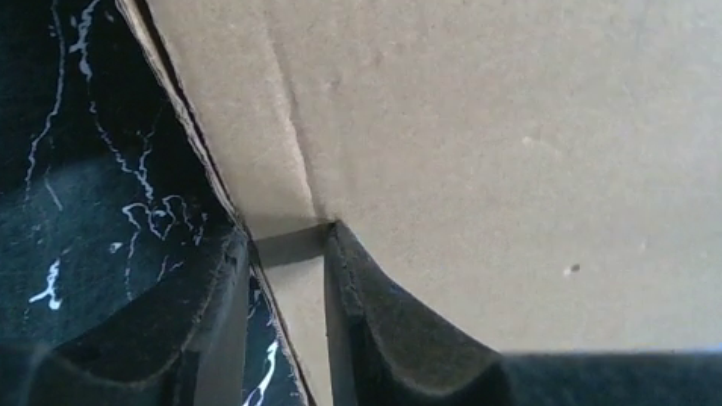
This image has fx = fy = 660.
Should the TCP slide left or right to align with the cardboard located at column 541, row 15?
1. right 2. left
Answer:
1. right
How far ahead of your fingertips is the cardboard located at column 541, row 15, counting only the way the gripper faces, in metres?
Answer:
0.012 m
